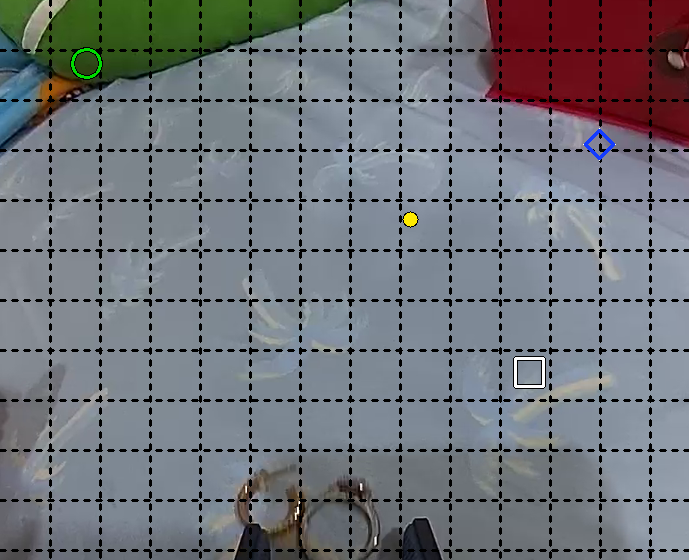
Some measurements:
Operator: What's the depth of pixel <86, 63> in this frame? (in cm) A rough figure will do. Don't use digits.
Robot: Forty-one centimetres.
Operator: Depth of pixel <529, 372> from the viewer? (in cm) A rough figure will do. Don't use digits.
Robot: Fifteen centimetres.
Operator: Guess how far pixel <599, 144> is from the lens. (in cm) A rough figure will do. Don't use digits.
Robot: Twenty-three centimetres.
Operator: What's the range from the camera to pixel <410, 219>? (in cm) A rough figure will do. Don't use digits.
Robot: Twenty-one centimetres.
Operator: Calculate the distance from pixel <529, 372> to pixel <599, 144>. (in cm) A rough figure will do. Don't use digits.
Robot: Fourteen centimetres.
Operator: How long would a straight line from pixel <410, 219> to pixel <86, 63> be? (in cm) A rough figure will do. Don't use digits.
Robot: Thirty-seven centimetres.
